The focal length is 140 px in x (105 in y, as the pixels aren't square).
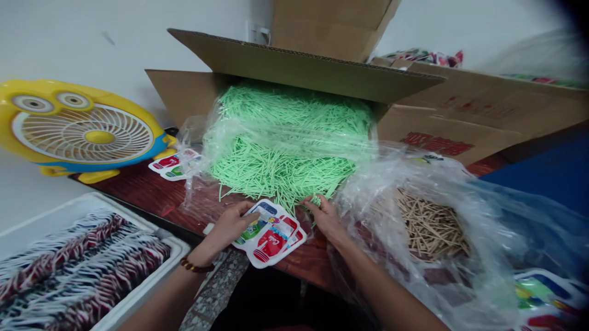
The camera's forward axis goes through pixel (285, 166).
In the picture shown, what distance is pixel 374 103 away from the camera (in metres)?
0.471

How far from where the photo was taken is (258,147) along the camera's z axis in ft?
1.478

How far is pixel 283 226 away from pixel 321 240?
102 mm

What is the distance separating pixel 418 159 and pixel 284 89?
567 mm

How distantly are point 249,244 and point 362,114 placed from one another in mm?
588

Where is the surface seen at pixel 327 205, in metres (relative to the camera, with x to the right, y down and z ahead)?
(0.097, 0.121, 0.334)

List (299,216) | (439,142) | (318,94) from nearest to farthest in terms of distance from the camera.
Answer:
(299,216) → (318,94) → (439,142)

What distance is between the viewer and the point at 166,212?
35.9 centimetres

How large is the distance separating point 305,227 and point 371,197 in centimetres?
19.5

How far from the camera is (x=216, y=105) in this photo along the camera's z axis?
43.5 centimetres

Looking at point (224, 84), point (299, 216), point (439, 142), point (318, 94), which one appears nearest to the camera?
point (299, 216)

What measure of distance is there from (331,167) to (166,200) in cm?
47.9

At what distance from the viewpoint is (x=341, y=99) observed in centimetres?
49.1

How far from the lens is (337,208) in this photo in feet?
1.277

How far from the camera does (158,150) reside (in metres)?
0.440

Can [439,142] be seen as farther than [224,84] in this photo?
Yes

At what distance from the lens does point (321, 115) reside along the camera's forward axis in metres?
0.467

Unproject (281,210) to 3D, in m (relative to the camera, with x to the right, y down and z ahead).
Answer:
(-0.009, 0.151, 0.371)

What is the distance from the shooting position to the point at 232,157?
451 mm

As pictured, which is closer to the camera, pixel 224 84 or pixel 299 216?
pixel 299 216

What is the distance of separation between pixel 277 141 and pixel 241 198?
242 mm

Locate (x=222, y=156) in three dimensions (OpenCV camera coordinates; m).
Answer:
(-0.195, -0.044, 0.453)
